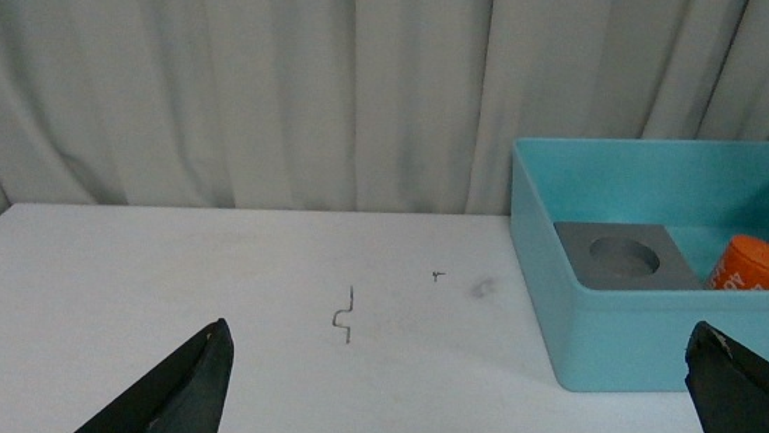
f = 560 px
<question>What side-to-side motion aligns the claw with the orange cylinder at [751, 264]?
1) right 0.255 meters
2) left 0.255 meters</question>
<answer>1</answer>
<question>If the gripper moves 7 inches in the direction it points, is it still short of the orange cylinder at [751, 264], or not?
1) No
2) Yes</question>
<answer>2</answer>
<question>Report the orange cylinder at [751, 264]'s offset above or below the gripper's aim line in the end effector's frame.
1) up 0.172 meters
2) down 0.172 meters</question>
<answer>2</answer>
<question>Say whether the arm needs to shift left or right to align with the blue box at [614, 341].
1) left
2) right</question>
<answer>2</answer>
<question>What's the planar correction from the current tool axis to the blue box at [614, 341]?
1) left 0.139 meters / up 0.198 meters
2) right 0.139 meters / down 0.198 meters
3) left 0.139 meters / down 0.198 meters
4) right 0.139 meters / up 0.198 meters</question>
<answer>2</answer>
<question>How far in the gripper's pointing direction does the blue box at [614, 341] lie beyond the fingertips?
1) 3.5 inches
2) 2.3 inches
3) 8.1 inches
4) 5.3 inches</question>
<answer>3</answer>
